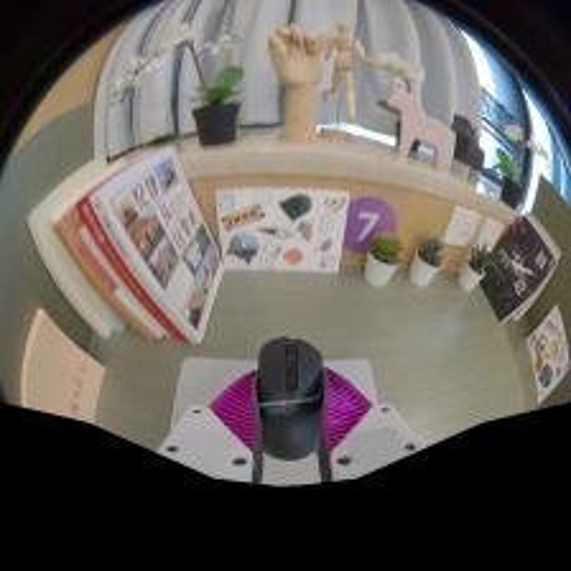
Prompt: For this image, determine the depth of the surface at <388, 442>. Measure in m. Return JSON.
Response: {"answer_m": 0.065}

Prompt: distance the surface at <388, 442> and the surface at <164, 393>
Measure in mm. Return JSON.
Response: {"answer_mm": 276}

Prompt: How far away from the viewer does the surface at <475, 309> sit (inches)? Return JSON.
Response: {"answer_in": 13.3}

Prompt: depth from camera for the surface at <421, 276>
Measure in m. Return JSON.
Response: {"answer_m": 0.363}

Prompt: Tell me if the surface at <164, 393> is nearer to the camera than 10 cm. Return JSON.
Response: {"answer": false}

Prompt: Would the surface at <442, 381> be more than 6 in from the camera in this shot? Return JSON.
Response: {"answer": true}

